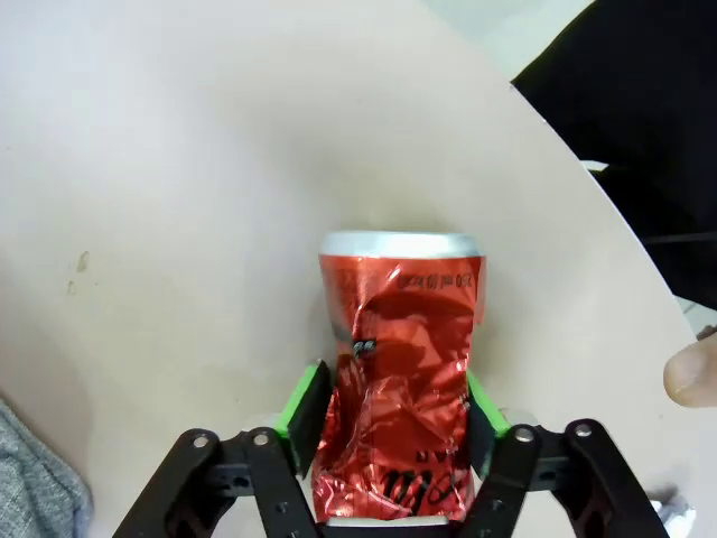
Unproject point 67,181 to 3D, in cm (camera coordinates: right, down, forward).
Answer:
(-12.1, -3.9, 13.2)

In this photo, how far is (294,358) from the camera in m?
0.152

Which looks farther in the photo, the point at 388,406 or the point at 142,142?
the point at 142,142

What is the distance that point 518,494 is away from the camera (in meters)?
0.077

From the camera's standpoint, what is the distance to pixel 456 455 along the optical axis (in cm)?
11.5

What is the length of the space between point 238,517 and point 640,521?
167 millimetres

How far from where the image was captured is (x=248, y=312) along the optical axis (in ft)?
0.485

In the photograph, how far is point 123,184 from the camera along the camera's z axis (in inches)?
5.34

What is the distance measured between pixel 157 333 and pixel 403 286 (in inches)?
3.96

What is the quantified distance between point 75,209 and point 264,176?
0.269 feet

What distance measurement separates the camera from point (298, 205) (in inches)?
5.65

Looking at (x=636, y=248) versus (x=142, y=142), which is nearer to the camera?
(x=142, y=142)

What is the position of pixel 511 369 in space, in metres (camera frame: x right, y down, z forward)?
(0.063, 0.040, 0.162)

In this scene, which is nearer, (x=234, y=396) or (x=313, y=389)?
(x=313, y=389)

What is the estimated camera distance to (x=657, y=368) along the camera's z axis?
17.2cm

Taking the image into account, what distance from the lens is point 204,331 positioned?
0.148 meters

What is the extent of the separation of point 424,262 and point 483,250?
0.167 ft
